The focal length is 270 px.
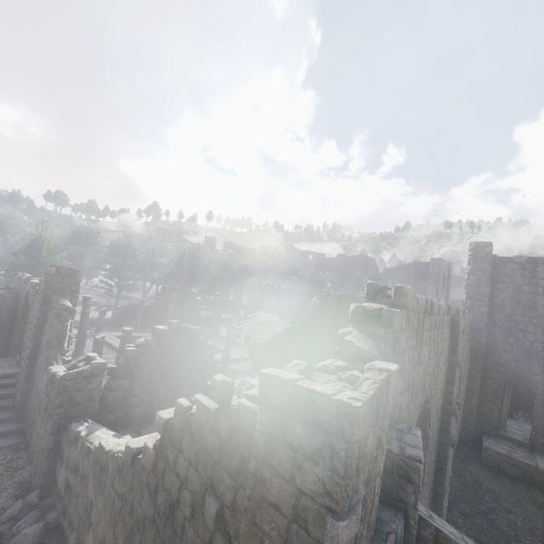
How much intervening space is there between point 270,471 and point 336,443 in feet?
3.43

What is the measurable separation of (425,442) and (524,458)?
11975 mm

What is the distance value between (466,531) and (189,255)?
5352 cm

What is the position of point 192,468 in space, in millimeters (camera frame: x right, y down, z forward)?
(-1384, 3428, 4738)

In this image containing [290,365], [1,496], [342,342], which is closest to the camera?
[290,365]

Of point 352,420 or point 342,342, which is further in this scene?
point 342,342

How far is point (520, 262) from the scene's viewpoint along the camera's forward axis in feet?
56.7

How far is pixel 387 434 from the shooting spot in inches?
142

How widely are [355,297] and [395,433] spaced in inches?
771

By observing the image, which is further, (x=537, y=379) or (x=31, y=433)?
(x=537, y=379)

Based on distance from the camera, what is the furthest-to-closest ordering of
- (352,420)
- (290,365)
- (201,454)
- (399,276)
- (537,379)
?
(399,276)
(537,379)
(201,454)
(290,365)
(352,420)

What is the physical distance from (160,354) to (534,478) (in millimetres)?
19778

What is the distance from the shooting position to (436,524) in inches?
165

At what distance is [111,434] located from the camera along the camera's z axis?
26.2ft

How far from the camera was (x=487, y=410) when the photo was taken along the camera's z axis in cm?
1723

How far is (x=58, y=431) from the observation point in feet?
29.4

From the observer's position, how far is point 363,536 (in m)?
3.26

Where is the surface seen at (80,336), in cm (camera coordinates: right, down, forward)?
(-1284, 430, 1822)

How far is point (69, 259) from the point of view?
158ft

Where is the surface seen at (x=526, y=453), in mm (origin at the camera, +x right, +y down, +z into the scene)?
(14258, 10164, 15234)

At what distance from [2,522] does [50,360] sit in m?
5.39

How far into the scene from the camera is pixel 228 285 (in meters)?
56.9

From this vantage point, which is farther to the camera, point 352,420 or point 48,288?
point 48,288
